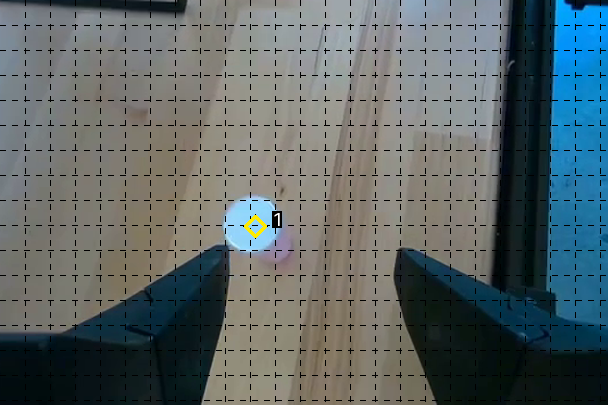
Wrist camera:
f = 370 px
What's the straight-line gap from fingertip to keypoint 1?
6.5 centimetres
